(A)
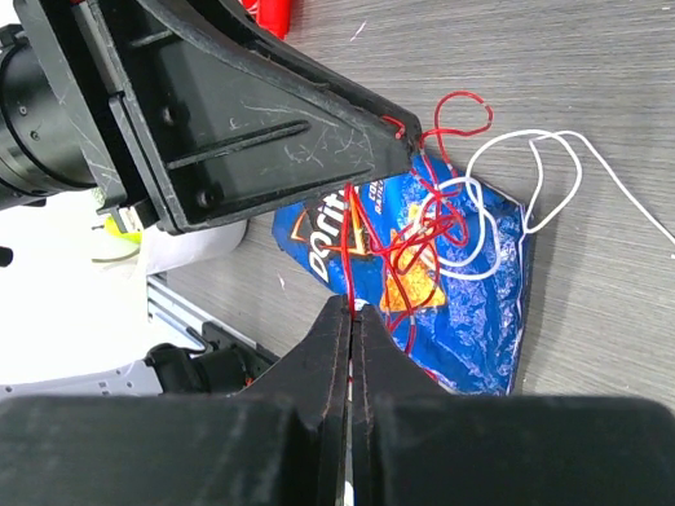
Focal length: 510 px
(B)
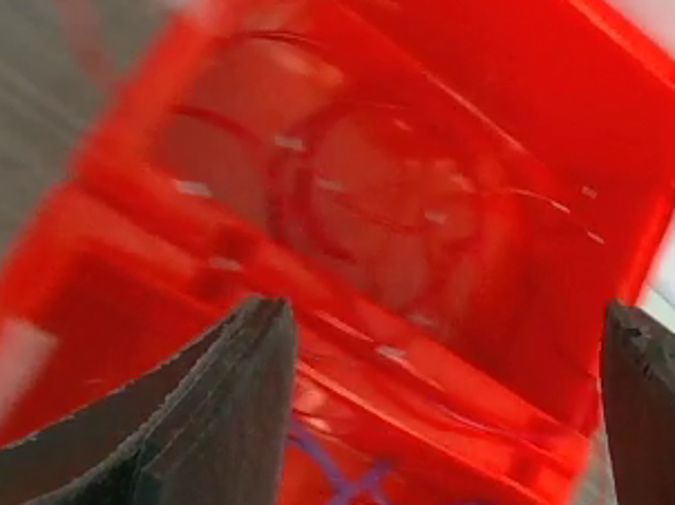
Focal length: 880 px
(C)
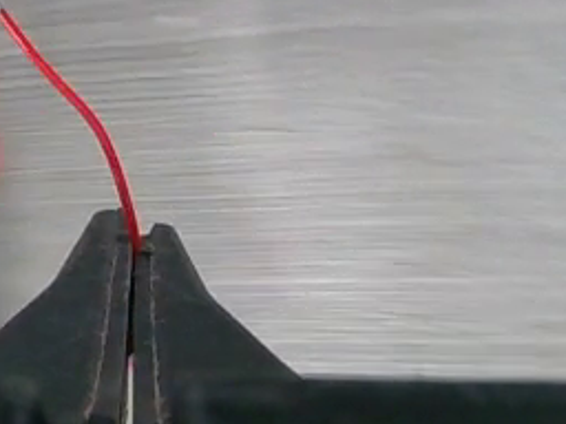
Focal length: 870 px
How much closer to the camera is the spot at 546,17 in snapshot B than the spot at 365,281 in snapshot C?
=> 48 mm
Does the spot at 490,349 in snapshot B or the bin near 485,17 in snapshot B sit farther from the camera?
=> The spot at 490,349 in snapshot B
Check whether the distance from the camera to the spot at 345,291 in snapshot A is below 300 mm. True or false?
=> False
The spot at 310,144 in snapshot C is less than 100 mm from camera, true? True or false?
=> False
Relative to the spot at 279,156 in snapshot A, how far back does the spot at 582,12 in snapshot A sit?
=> Approximately 143 mm
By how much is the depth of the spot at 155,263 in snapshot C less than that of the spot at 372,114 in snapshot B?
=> 169 mm
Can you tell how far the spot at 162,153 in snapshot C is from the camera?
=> Approximately 277 mm
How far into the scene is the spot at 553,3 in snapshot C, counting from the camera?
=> Approximately 246 mm
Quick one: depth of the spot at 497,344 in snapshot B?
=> Approximately 295 mm
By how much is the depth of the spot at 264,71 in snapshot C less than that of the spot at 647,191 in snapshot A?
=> 41 mm
